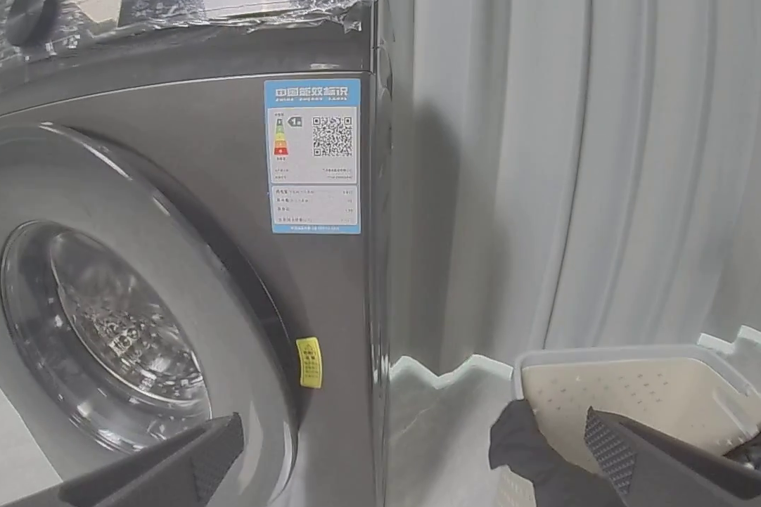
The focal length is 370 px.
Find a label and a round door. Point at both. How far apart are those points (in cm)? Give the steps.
Label: at (312, 157), depth ≈ 24.9 cm
Round door: at (105, 337), depth ≈ 40.7 cm
Gap in the image plane ≈ 39.9 cm
Depth gap = 40.7 - 24.9 = 15.8 cm
Distance = √(gap in the image plane² + depth gap²) = √(39.9² + 15.8²) = 42.9 cm
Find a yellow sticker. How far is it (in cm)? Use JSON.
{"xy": [308, 363], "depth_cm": 30.7}
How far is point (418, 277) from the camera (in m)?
0.913
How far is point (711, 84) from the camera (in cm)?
75.6
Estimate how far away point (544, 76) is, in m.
0.748
